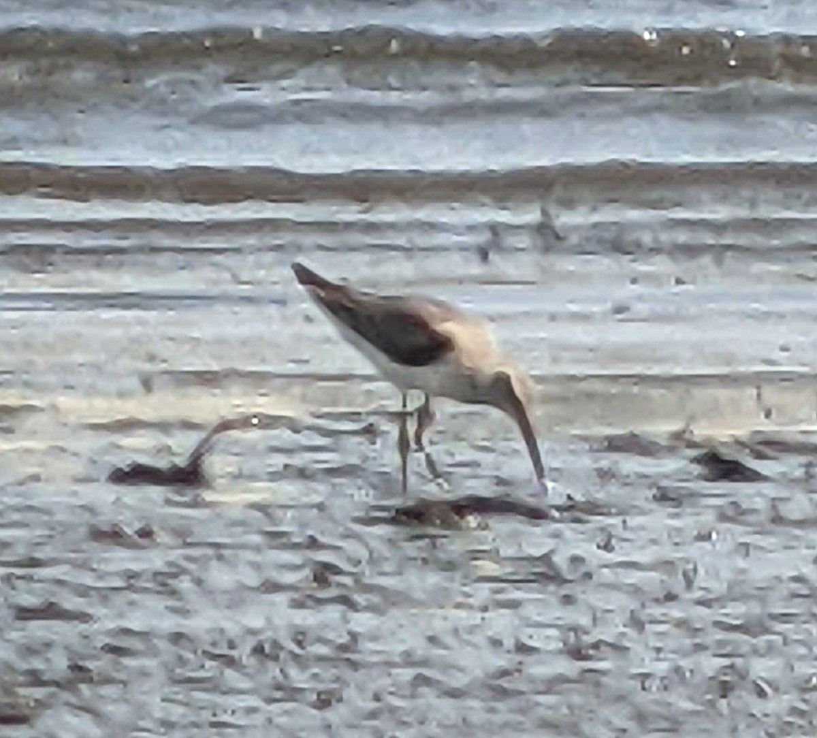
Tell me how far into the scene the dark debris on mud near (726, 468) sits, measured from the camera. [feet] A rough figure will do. About 12 ft.
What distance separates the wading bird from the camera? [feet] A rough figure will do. About 12 ft.
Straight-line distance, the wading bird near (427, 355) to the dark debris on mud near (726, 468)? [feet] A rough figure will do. About 1 ft.
